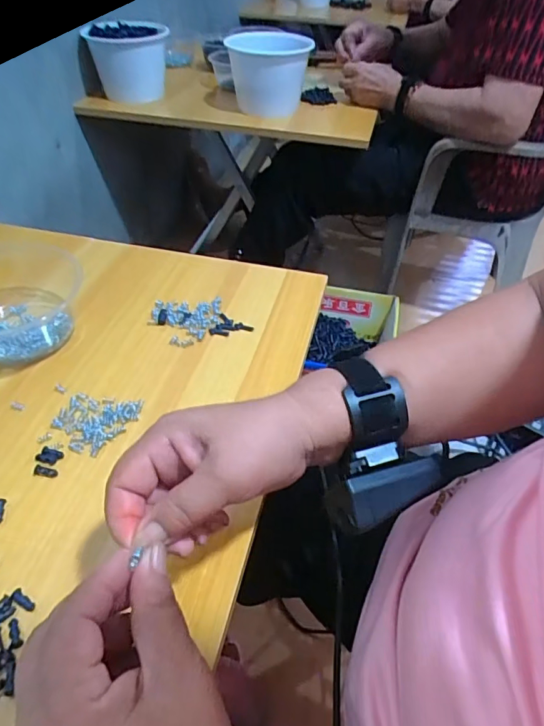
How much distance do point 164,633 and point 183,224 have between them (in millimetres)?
1481

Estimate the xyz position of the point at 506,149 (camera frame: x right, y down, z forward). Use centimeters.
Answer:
(43.2, -39.2, 86.0)

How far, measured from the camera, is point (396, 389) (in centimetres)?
27.6

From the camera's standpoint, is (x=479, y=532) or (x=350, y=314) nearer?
(x=479, y=532)

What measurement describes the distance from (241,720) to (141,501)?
22.04 inches

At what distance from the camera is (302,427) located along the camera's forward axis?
259 mm

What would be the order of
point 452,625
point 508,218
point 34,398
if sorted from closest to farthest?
1. point 452,625
2. point 34,398
3. point 508,218

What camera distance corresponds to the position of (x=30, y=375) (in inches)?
16.67

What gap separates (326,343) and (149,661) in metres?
0.917

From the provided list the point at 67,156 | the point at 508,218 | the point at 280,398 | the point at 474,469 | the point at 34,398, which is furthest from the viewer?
the point at 508,218

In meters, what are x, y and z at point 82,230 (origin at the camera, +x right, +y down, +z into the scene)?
(-0.407, -0.285, 1.003)

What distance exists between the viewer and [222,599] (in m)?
0.296

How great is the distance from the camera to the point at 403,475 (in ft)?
0.936

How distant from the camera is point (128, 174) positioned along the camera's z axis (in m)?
1.287

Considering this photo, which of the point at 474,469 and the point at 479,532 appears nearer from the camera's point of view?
the point at 479,532

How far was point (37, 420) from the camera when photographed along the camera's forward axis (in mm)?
390

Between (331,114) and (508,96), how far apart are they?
1.067 ft

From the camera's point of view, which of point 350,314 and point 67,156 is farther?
point 350,314

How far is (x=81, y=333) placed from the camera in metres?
0.466

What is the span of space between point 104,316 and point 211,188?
1030 millimetres

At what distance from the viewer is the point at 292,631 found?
725 mm

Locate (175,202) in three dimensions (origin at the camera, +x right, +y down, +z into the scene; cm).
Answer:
(-29.5, -48.9, 142.8)

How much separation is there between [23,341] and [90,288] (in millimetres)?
107
